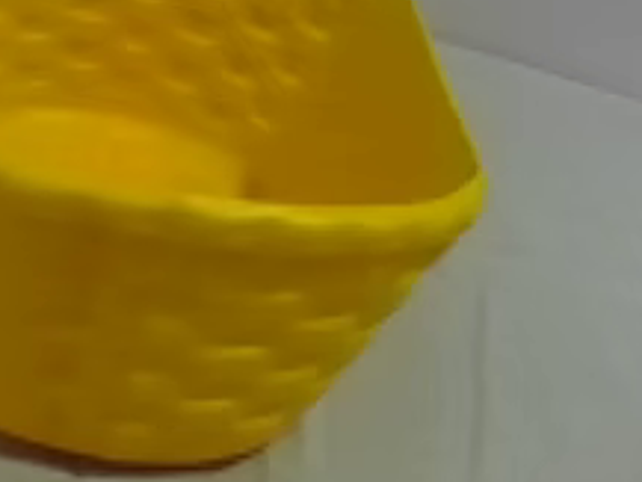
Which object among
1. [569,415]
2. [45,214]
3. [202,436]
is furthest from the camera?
[569,415]

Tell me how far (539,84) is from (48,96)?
1.131 feet

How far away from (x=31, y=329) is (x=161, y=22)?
215 millimetres

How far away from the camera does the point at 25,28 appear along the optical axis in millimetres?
480

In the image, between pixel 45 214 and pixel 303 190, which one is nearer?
pixel 45 214

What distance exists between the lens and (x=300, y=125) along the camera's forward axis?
499mm

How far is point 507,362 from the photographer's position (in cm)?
48.1

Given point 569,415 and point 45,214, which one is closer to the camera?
point 45,214

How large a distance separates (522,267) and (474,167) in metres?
0.201

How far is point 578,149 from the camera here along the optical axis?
66.9 cm

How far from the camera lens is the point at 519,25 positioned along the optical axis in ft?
2.363

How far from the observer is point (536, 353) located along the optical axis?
0.493 m

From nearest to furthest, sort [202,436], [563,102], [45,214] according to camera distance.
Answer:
[45,214], [202,436], [563,102]

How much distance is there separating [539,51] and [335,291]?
445 mm

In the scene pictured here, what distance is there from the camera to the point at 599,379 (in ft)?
1.609

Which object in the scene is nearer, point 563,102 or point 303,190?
point 303,190

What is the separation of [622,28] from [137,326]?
497mm

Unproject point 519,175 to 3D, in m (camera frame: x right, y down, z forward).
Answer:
(0.108, -0.036, 0.619)

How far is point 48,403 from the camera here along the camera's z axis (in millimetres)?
347

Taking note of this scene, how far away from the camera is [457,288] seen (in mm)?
518

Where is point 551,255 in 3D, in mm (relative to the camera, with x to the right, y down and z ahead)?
(115, 6, 563)

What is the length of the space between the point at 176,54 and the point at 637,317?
0.820 feet

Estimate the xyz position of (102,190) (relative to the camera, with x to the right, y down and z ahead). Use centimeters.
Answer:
(-5.6, -1.3, 29.2)
